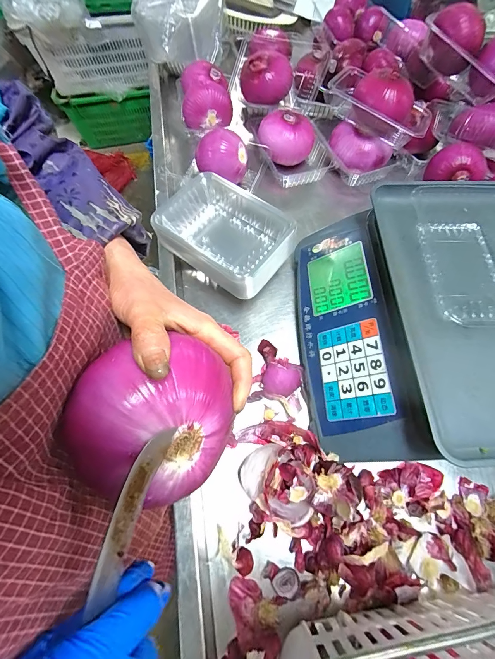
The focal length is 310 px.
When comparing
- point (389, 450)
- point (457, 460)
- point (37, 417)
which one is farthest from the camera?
point (389, 450)

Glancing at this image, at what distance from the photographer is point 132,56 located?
3.994 ft

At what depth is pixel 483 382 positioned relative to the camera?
30.2 centimetres

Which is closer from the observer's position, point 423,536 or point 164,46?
point 423,536

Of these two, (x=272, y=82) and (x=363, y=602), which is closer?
(x=363, y=602)

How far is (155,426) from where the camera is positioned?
183 mm

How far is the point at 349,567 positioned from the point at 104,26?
177.2 centimetres

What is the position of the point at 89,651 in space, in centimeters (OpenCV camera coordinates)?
(-7.0, 14.4, 16.2)

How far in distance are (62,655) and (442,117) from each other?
2.525 feet

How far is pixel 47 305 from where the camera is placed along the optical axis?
0.167 metres

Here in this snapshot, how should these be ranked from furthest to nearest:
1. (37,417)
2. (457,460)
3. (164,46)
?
1. (164,46)
2. (457,460)
3. (37,417)

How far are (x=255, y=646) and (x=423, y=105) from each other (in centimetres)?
79.2

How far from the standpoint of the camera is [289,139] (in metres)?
0.524

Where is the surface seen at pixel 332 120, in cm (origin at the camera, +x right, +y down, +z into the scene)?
(18.2, -44.3, 59.5)

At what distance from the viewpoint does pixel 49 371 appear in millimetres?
166

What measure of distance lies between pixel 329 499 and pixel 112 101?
1.746 meters

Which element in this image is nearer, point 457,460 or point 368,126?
point 457,460

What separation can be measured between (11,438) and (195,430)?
87mm

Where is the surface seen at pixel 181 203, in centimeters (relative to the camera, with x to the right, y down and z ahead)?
(-9.7, -19.8, 46.8)

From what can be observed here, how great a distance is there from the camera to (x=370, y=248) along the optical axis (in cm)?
38.9

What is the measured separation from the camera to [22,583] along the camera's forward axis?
159 millimetres

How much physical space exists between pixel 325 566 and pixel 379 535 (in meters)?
0.069

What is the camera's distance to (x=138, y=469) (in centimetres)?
17.8
